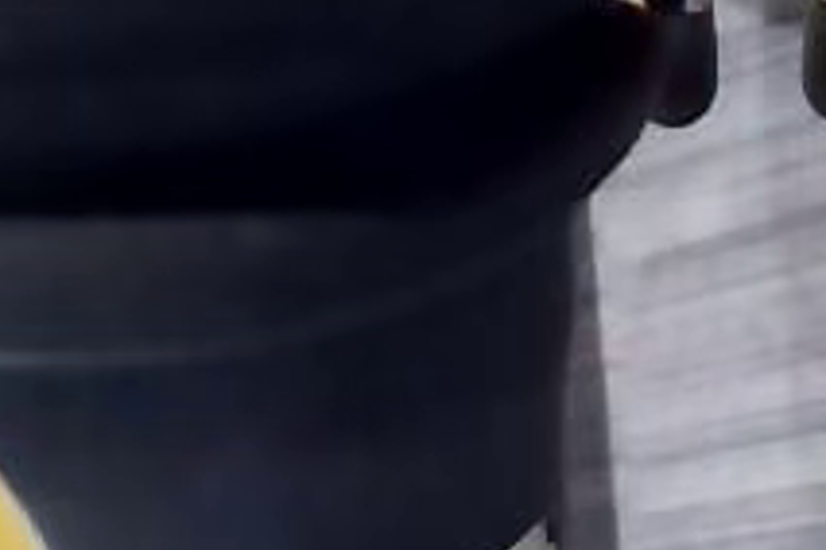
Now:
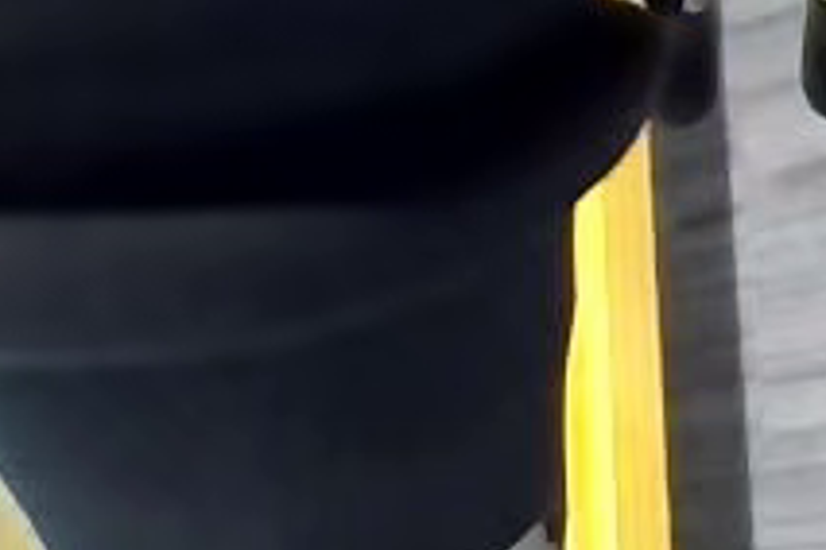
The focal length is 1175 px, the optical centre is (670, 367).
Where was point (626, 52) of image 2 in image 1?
on the gripper
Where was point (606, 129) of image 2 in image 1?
on the gripper
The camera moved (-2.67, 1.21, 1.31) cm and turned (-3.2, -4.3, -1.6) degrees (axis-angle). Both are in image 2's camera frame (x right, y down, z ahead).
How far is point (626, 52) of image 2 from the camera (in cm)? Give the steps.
Same point in image 1: it moves with the camera, so can't triangulate
Depth by eye ~ 6.7 cm
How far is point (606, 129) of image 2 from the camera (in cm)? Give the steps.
Same point in image 1: it moves with the camera, so can't triangulate
Depth by eye ~ 6.7 cm
